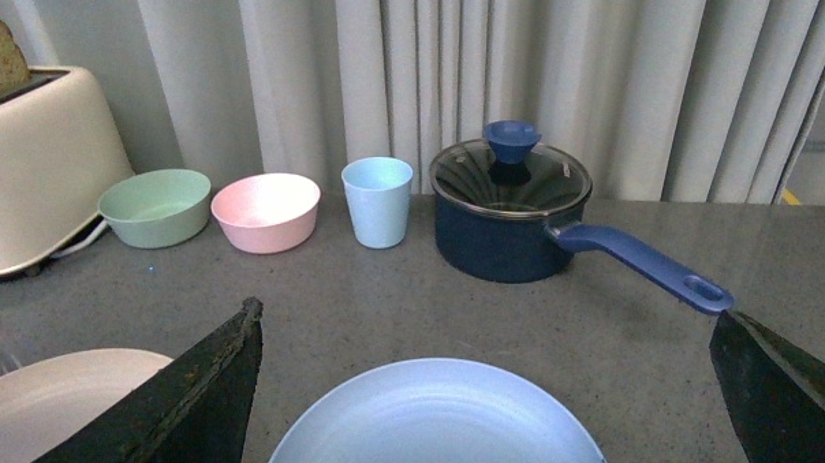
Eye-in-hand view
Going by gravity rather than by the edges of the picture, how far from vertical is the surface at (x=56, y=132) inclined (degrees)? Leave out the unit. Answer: 2
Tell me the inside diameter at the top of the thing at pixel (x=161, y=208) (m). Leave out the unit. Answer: 0.105
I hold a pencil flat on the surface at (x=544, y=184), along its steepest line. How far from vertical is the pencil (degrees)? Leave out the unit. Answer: 84
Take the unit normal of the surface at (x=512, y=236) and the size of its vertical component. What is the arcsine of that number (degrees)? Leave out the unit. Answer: 8
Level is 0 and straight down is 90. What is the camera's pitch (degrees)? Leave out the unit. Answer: 32
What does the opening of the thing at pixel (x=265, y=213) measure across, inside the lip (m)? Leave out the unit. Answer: 0.111
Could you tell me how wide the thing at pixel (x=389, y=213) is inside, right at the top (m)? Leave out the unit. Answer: 0.071
